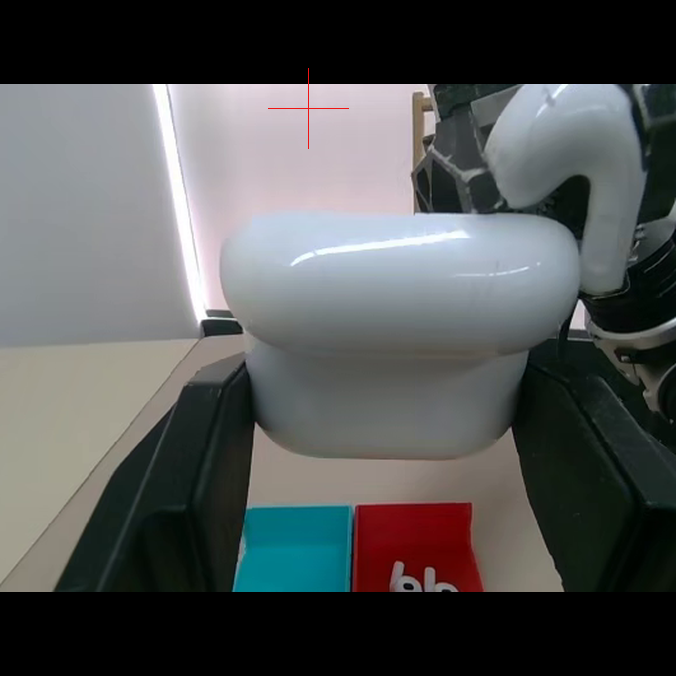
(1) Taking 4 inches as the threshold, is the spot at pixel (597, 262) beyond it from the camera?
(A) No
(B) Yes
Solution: A
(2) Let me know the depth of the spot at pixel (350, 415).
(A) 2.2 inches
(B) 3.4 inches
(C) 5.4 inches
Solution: B
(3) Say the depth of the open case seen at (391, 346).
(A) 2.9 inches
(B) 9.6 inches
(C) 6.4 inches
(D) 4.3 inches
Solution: A
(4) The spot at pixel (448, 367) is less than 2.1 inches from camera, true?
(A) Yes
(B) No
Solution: B
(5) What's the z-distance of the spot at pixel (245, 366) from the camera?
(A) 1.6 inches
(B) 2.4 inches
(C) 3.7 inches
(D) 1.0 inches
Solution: C
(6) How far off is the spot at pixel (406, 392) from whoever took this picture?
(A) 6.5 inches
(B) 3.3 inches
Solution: B
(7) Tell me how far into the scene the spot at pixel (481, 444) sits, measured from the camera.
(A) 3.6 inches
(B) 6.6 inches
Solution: A
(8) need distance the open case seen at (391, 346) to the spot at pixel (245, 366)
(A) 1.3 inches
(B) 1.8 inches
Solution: A
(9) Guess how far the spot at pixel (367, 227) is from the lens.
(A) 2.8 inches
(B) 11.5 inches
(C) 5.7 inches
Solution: A
